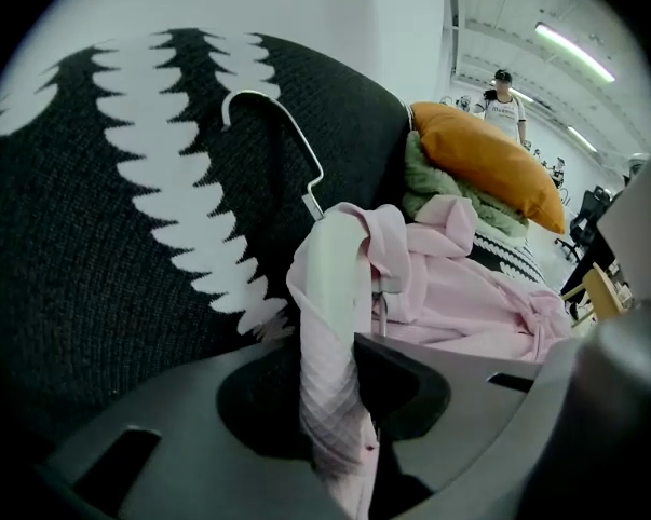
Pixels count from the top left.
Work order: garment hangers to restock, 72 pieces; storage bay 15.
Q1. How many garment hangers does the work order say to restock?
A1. 72 pieces

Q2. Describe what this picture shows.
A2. A gripper is at a light-colored hanger with pink fabric on it, in front of a black and white patterned knit surface, with an orange pillow, a green cloth and a person farther back in a bright room.

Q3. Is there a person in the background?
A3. Yes, there is.

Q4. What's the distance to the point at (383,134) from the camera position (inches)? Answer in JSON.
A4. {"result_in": 9.7}

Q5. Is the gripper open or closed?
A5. It looks closed on the hanger and the pink fabric.

